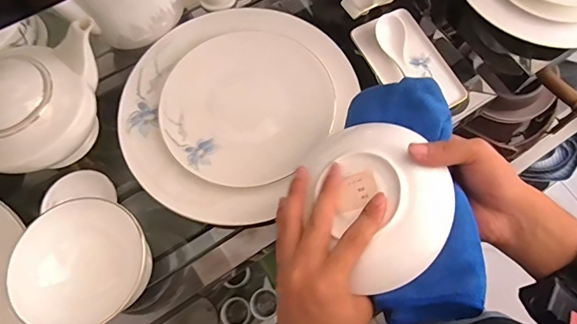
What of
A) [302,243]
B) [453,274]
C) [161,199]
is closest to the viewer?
[453,274]

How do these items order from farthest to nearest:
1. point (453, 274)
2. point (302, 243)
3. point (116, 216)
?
point (116, 216), point (302, 243), point (453, 274)

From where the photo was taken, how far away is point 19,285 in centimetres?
38.6

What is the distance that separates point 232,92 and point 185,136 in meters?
0.074

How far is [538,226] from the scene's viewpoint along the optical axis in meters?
0.326

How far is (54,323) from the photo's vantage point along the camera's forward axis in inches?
15.09

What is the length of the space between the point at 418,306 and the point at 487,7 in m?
0.403

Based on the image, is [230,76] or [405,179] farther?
[230,76]

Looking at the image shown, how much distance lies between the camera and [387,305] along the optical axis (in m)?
0.326

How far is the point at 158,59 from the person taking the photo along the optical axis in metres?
0.535

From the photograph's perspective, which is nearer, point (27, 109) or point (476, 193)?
point (476, 193)

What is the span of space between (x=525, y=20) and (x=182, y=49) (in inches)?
17.29

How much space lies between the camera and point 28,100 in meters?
0.440

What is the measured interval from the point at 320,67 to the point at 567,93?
0.436 metres

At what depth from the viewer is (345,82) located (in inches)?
19.58

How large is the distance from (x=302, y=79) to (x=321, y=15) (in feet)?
0.573

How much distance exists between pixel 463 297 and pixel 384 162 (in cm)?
11.6

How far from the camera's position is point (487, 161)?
32.2 cm

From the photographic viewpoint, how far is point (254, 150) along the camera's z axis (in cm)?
49.0

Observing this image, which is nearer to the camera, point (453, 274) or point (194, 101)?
point (453, 274)

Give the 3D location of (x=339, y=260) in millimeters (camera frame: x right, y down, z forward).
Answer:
(38, 71, 309)

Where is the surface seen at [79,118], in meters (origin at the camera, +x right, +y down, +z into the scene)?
(-0.218, -0.047, 0.470)

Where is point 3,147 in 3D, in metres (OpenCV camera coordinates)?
(-0.276, -0.016, 0.443)
